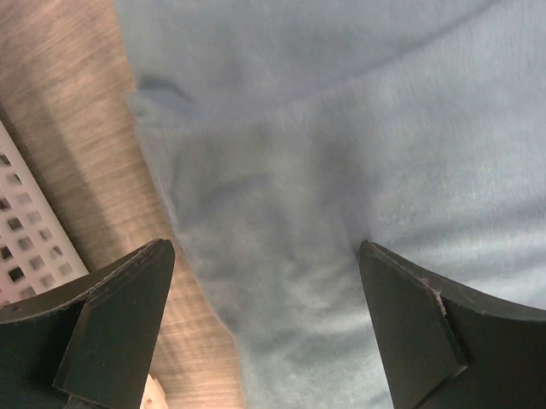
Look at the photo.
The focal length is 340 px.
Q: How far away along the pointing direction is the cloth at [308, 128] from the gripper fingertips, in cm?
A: 3 cm
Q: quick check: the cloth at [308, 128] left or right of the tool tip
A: right
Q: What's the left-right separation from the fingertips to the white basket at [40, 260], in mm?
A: left: 116 mm
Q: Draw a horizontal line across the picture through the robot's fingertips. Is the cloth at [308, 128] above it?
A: yes
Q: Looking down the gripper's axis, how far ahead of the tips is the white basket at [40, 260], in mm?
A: 7 mm
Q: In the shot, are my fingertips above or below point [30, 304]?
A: above
